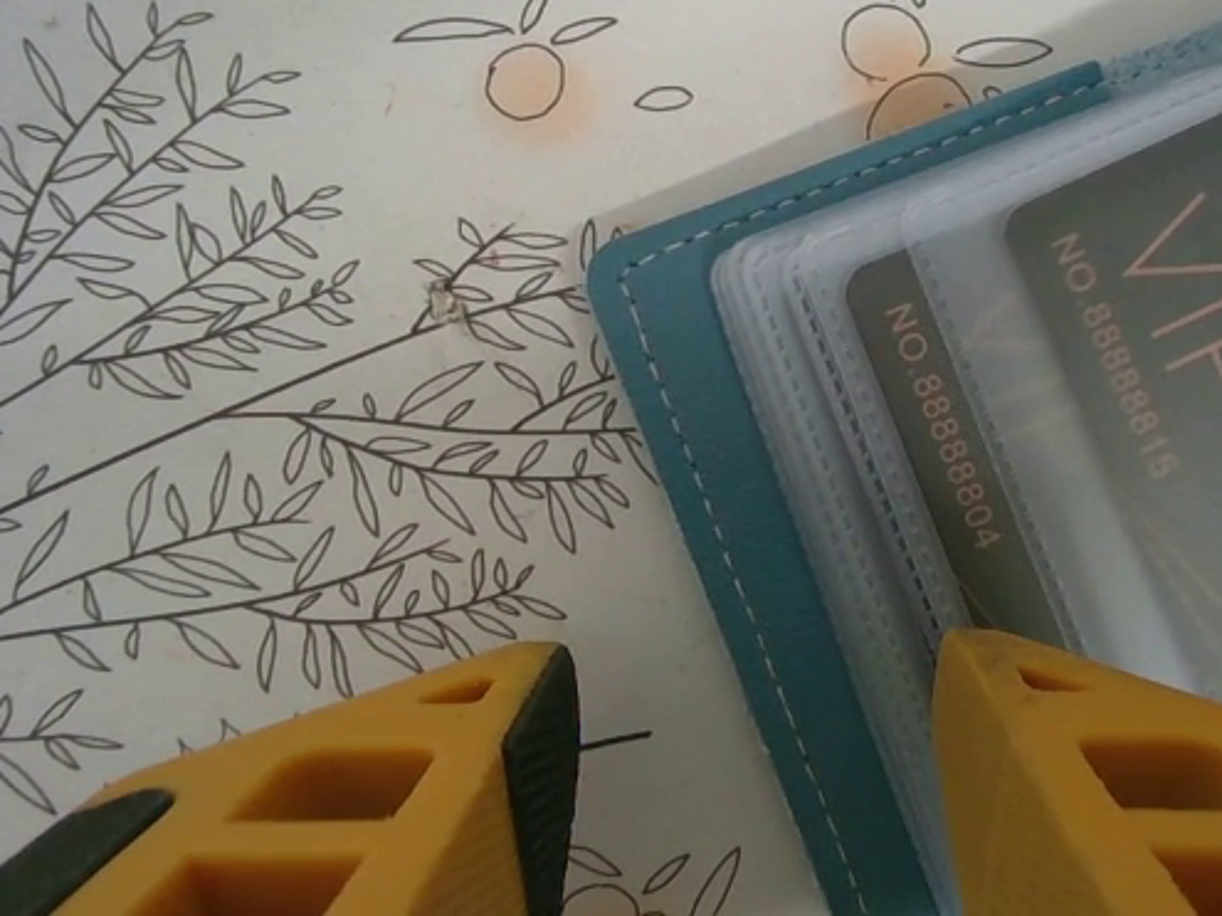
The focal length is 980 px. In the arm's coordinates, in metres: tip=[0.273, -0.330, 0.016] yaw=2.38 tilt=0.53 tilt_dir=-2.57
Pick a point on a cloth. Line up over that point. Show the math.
Cloth: at (327, 102)
Going straight down, the gripper lands at: (745, 666)
Offset right in the image ≈ -0.042 m
Offset up in the image ≈ 0.060 m
Image right, in the arm's axes = (cos(yaw), sin(yaw)) = (cos(2.38), sin(2.38)) = (-0.724, 0.690)
Image up, in the arm's axes = (-sin(yaw), cos(yaw)) = (-0.690, -0.724)
Move = offset right × image right + offset up × image up = -0.042 × (-0.724, 0.690) + 0.060 × (-0.690, -0.724) = (-0.011, -0.072) m
Goal = tip + move = (0.273, -0.330) + (-0.011, -0.072) = (0.262, -0.402) m
Length of the move = √((-0.011)² + (-0.072)²) = 0.073 m
Lined up before the move (within 0.02 m)? 0.073 ≥ 0.02, so no
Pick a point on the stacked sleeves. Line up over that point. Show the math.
Stacked sleeves: at (808, 349)
Going straight down, the gripper lands at: (745, 666)
Offset right in the image ≈ 0.006 m
Offset up in the image ≈ 0.033 m
Image right, in the arm's axes = (cos(yaw), sin(yaw)) = (cos(2.38), sin(2.38)) = (-0.724, 0.690)
Image up, in the arm's axes = (-sin(yaw), cos(yaw)) = (-0.690, -0.724)
Move = offset right × image right + offset up × image up = 0.006 × (-0.724, 0.690) + 0.033 × (-0.690, -0.724) = (-0.027, -0.020) m
Goal = tip + move = (0.273, -0.330) + (-0.027, -0.020) = (0.246, -0.350) m
Length of the move = √((-0.027)² + (-0.020)²) = 0.034 m
Lined up before the move (within 0.02 m)? 0.034 ≥ 0.02, so no
